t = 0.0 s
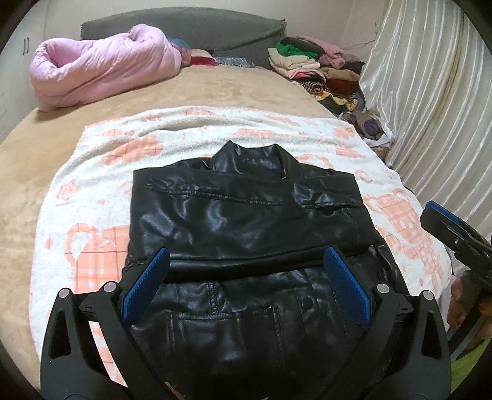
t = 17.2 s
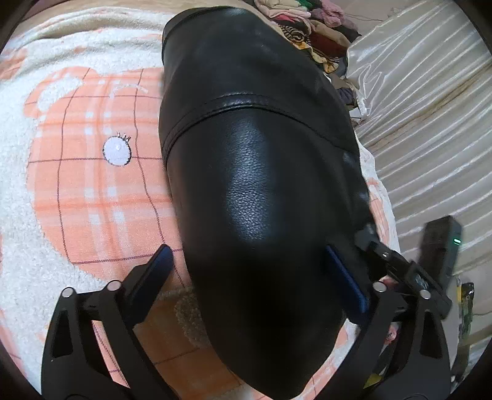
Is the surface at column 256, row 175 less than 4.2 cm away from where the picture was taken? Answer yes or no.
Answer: No.
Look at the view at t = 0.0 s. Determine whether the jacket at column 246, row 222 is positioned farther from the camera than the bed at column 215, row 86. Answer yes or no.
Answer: No.
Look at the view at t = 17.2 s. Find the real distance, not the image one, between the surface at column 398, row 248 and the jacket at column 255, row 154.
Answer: ~54.5 cm.
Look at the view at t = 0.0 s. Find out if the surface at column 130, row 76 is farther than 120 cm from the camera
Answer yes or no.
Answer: No.
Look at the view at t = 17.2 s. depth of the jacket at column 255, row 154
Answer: ~8.4 cm.
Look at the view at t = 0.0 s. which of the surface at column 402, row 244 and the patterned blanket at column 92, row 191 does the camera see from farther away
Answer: The surface at column 402, row 244.
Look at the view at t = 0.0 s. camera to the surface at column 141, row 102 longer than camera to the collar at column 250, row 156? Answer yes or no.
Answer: Yes.
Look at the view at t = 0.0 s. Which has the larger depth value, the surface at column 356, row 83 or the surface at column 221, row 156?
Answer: The surface at column 356, row 83.
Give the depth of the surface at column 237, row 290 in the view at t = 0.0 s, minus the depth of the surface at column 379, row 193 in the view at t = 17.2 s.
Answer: -16.3 cm.
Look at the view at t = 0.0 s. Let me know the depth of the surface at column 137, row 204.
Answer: ~23.9 cm.
